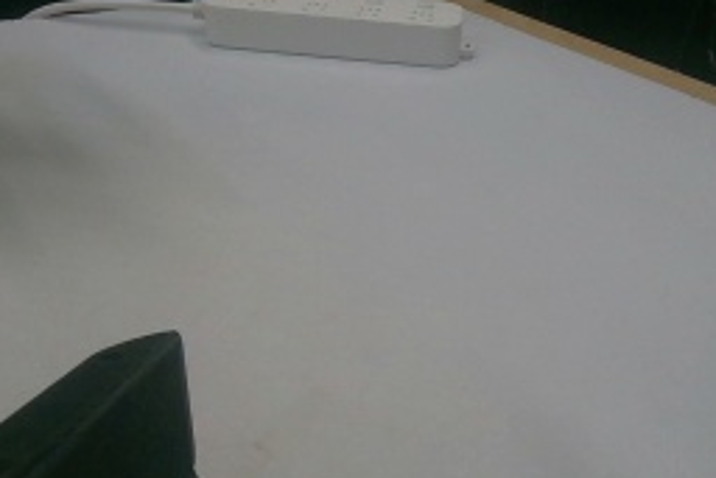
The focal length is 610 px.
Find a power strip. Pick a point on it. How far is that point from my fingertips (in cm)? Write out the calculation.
Where the fingertips would meet: pixel (449, 350), depth: about 11.2 cm
Power strip: pixel (297, 20), depth: about 46.1 cm
Ahead = object depth - fingertip depth = 46.1 - 11.2 = 34.9 cm
Right of the fingertips: about -8.8 cm
Down from the fingertips: about -23.0 cm
Distance = sqrt(ahead^2 + right^2 + down^2) = sqrt(34.9^2 + (-8.8)^2 + (-23.0)^2) = 42.7 cm
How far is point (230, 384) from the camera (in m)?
0.218
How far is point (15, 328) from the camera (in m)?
0.231
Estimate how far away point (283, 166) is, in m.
0.343
